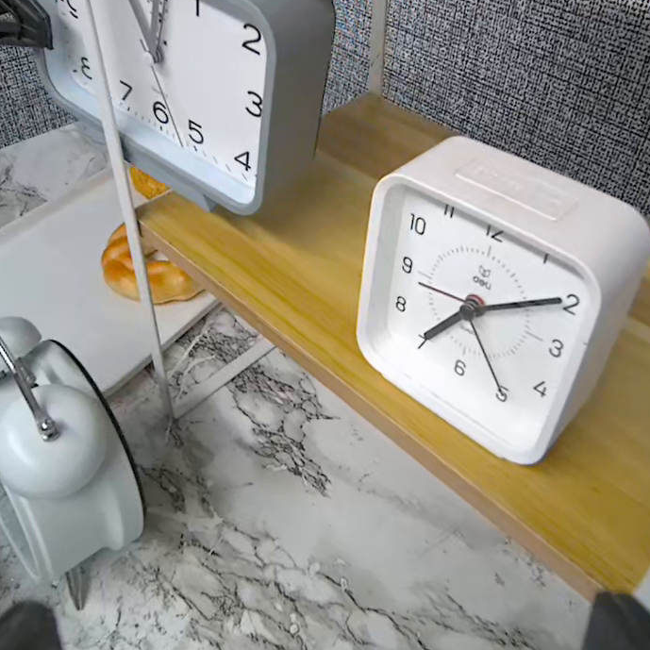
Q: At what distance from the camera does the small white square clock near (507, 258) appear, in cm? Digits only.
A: 21
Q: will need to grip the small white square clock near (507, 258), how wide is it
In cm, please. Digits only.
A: 9
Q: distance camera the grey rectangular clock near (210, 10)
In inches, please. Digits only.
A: 10
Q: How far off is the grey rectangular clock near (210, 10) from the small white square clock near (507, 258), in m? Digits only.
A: 0.15
